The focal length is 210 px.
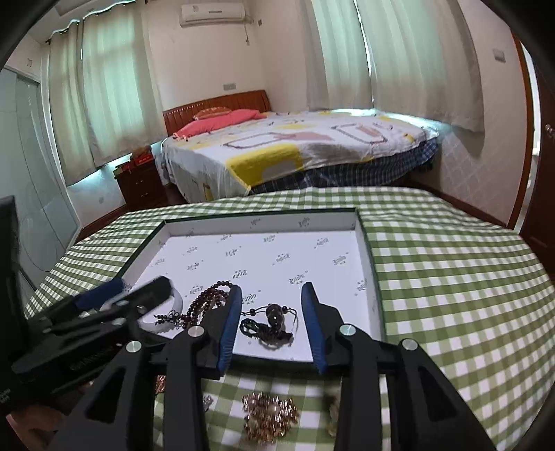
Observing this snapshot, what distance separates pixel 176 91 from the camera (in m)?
1.901

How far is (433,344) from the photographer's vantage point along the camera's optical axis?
0.140 metres

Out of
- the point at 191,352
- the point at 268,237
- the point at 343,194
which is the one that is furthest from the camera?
the point at 343,194

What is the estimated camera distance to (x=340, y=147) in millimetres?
656

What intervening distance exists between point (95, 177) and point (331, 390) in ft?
9.140

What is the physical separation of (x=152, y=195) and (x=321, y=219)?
85.67 inches

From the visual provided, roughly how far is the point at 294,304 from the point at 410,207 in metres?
0.333

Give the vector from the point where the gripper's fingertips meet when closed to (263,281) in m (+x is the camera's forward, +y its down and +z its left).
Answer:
(0.122, 0.015, 0.009)

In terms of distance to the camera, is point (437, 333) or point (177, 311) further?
point (177, 311)

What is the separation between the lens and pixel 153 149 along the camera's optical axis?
6.591ft

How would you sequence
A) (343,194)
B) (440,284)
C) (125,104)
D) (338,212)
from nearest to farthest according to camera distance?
1. (440,284)
2. (338,212)
3. (343,194)
4. (125,104)

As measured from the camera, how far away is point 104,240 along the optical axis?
1.437 feet

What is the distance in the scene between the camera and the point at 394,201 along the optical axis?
15.44 inches

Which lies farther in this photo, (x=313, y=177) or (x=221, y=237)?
(x=313, y=177)

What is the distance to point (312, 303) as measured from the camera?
9.9 centimetres

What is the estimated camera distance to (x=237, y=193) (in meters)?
0.530

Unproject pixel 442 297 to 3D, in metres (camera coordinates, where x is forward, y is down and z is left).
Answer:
(0.178, 0.068, -0.199)

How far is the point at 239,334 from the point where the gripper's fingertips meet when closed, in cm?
9.6

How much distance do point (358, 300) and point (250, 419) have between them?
6.17 inches

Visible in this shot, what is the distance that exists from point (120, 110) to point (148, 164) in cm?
82.4

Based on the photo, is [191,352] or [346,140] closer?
[191,352]

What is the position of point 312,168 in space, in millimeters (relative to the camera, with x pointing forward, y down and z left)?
(609, -211, -127)

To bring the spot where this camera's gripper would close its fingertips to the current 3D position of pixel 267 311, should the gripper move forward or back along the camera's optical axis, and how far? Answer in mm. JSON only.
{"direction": "forward", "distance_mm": 71}

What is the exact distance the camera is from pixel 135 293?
0.384 ft

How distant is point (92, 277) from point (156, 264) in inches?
7.04

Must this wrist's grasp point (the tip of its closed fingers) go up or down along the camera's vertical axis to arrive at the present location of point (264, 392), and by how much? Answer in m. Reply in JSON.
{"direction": "down", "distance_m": 0.094}

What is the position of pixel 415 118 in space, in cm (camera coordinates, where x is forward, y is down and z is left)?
(106.9, -85.4, -103.4)
